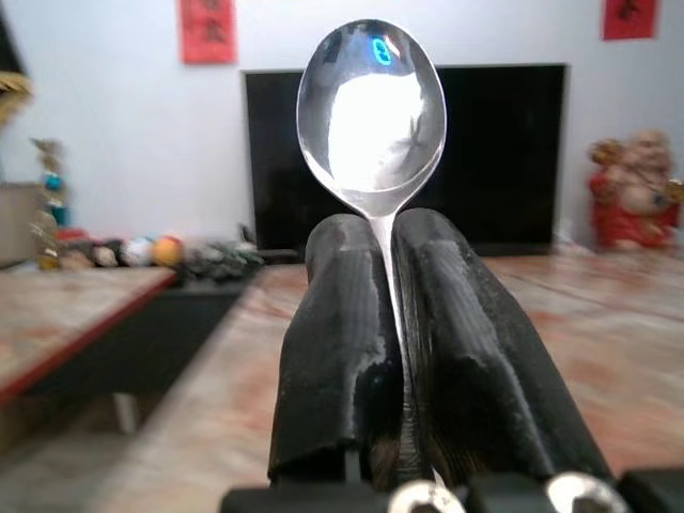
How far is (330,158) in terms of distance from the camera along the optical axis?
113mm

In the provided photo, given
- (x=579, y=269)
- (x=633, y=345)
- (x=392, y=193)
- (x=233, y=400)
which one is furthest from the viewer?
(x=579, y=269)

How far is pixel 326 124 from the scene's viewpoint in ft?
0.37

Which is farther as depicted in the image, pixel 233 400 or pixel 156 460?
pixel 233 400

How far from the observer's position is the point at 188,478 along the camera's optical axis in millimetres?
324

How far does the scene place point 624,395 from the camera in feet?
1.35

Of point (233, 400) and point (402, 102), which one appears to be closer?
point (402, 102)

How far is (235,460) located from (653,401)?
0.38 metres

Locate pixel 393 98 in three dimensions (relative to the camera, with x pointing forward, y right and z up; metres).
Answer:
(0.111, 0.013, 0.040)

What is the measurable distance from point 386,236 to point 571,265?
91.9 cm

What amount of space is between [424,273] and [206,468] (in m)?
0.33

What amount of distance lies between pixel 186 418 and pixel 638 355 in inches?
19.44

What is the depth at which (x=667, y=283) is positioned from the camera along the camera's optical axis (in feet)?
2.61

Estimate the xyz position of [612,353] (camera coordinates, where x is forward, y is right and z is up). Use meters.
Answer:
(0.494, 0.313, -0.116)

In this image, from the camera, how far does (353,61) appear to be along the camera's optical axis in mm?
113

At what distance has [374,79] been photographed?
11.3 cm

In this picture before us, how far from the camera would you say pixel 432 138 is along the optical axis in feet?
0.36

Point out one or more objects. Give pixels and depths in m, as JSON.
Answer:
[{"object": "spoon", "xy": [372, 108], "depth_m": 0.112}]
